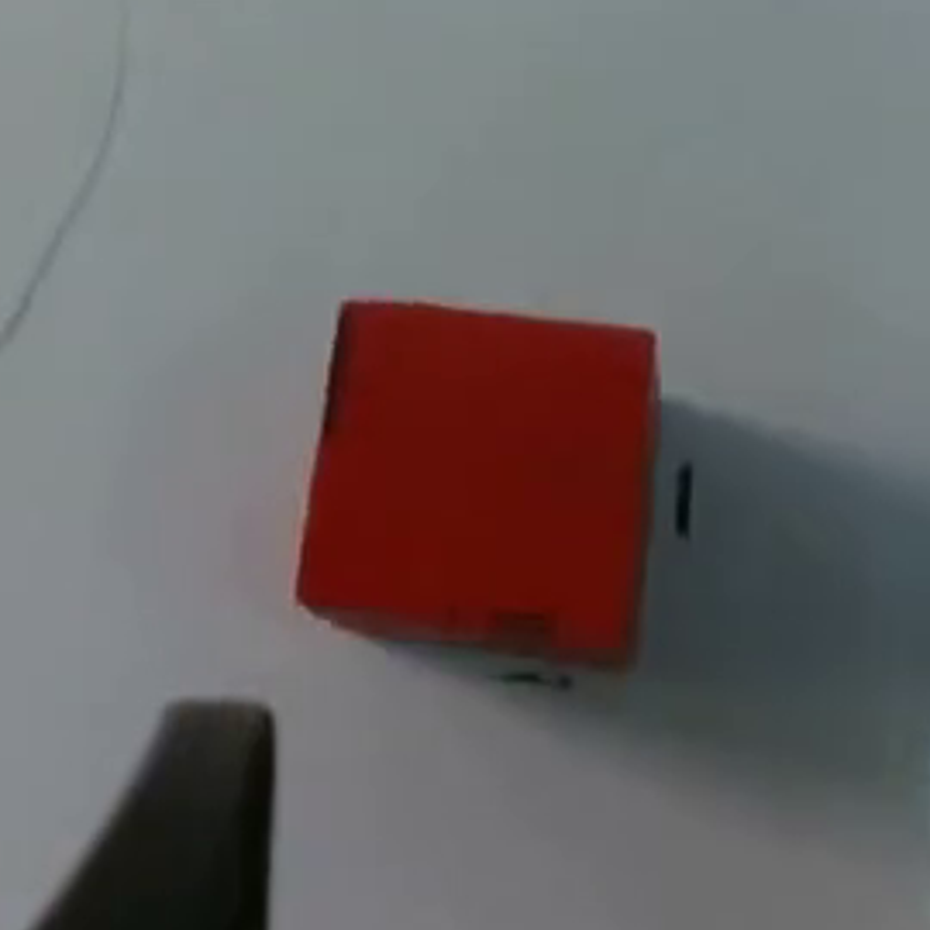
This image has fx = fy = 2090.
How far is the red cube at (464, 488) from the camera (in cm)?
30.9
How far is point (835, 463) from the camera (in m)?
0.356
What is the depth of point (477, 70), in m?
0.392
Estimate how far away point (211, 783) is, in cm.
10.3
